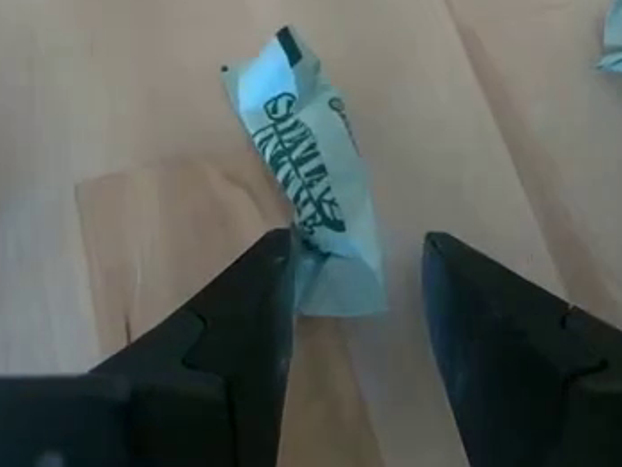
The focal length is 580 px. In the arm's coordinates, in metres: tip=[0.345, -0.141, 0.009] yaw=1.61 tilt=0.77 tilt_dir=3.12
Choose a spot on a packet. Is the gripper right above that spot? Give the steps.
Packet: at (311, 178)
Going straight down, the gripper lands at: (360, 256)
Offset right in the image ≈ -0.010 m
Offset up in the image ≈ 0.011 m
Image right, in the arm's axes = (cos(yaw), sin(yaw)) = (cos(1.61), sin(1.61)) = (-0.039, 0.999)
Image up, in the arm's axes = (-sin(yaw), cos(yaw)) = (-0.999, -0.039)
Move = offset right · image right + offset up · image up = -0.010 · (-0.039, 0.999) + 0.011 · (-0.999, -0.039) = (-0.011, -0.010) m
Goal = tip + move = (0.345, -0.141) + (-0.011, -0.010) = (0.334, -0.151) m
Distance to move = √((-0.011)² + (-0.010)²) = 0.015 m
Lined up (within 0.02 m)? 0.015 < 0.02, so yes
